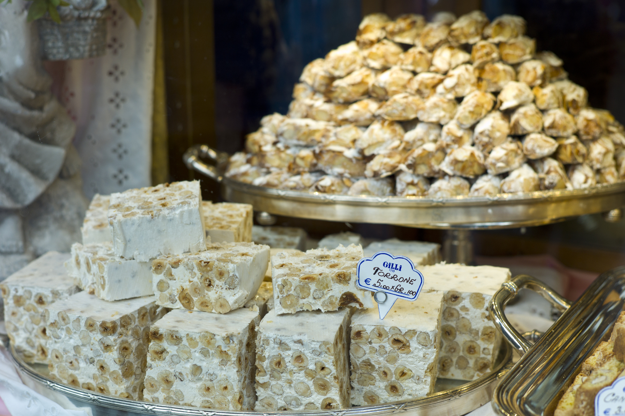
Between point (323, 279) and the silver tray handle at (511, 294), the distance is 162 millimeters.
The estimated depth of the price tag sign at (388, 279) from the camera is 693 millimeters.
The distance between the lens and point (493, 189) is 893 millimeters.
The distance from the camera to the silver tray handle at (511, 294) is 736 millimeters.
